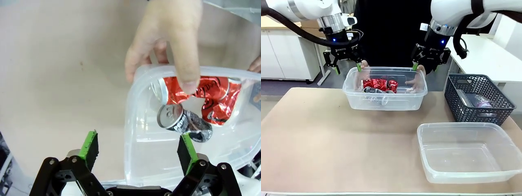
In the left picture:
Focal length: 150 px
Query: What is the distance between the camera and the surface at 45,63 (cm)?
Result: Close to 29.6cm.
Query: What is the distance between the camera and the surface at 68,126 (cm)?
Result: Close to 37.6cm.
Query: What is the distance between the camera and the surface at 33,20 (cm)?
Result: Close to 24.8cm.
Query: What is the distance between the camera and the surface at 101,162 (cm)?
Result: Close to 45.2cm.
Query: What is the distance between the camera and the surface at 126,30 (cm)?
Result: Close to 29.6cm.
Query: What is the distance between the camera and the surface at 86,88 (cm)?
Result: Close to 33.9cm.
